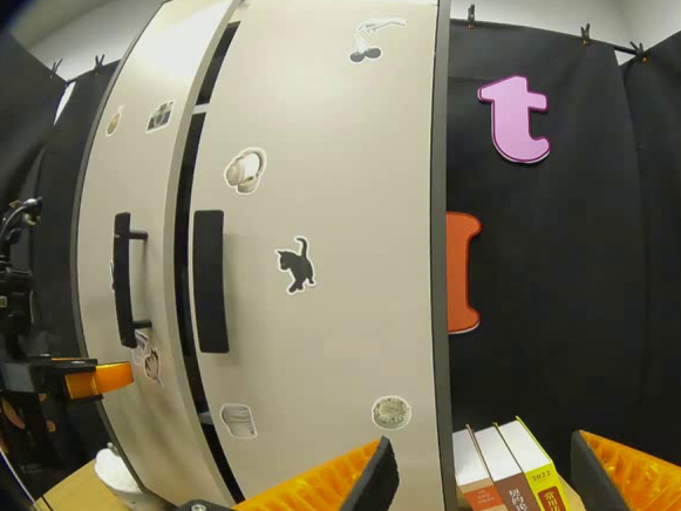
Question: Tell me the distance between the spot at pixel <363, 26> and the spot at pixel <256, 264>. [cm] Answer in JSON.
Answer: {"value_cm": 35.4}

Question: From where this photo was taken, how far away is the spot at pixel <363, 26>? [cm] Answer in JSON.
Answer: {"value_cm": 40.3}

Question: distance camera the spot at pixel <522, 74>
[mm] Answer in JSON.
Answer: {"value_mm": 827}

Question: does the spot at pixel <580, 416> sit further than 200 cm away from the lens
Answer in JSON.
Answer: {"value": false}

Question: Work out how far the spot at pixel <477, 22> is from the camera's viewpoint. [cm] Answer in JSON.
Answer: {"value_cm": 88.1}

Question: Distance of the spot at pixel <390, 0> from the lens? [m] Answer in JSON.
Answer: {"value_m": 0.408}

